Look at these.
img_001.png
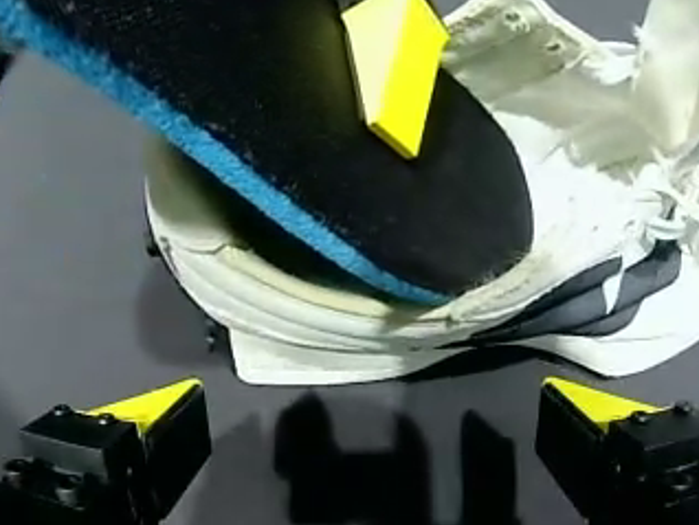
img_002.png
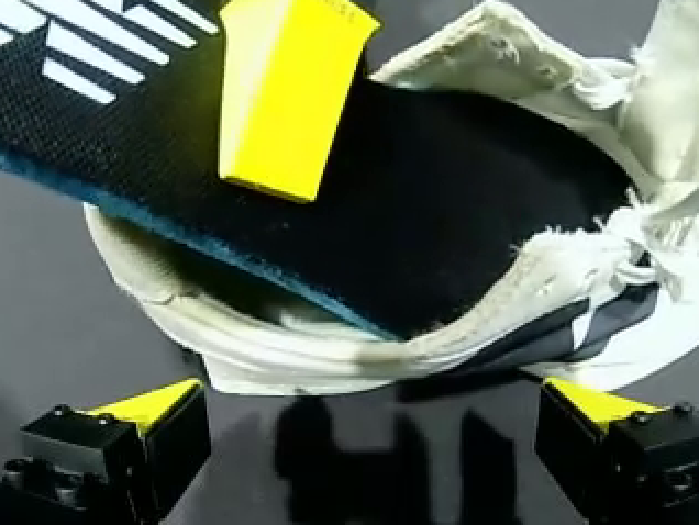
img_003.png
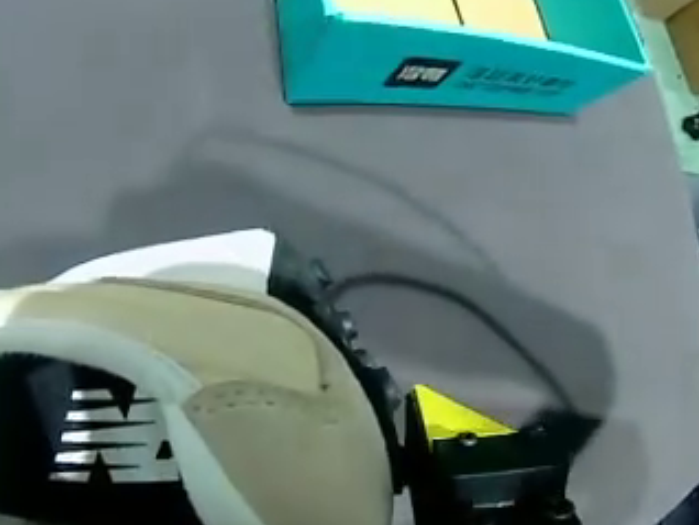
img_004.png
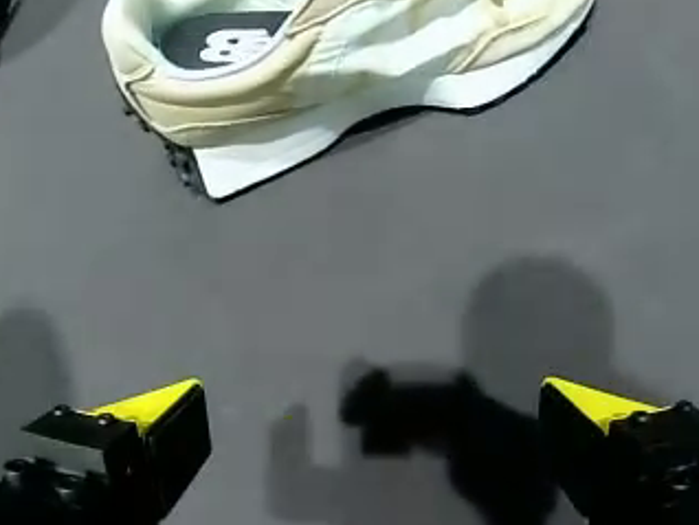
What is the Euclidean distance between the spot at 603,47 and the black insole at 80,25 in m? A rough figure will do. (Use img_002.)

Around 0.29 m

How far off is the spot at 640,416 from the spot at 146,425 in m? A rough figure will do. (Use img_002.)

Around 0.10 m

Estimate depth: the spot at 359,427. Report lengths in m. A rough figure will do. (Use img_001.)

Around 0.18 m

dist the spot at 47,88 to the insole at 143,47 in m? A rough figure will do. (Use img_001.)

Around 0.31 m

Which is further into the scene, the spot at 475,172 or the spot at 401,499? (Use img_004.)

The spot at 475,172

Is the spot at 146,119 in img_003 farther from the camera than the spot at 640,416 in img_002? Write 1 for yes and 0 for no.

1

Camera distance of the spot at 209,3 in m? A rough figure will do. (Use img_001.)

Around 0.07 m

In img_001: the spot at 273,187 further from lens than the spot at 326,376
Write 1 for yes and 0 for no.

0

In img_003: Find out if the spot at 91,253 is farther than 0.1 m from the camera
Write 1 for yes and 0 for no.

1

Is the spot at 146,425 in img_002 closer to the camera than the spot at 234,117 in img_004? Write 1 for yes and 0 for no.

1

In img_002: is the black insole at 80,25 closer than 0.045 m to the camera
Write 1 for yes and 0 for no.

0

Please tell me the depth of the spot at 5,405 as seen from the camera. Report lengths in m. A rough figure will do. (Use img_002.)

Around 0.20 m

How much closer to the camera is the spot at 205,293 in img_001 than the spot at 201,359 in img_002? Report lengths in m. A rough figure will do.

0.08 m

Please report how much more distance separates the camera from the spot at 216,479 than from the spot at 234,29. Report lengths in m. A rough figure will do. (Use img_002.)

Around 0.10 m

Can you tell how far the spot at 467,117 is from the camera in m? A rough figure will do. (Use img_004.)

Around 0.24 m

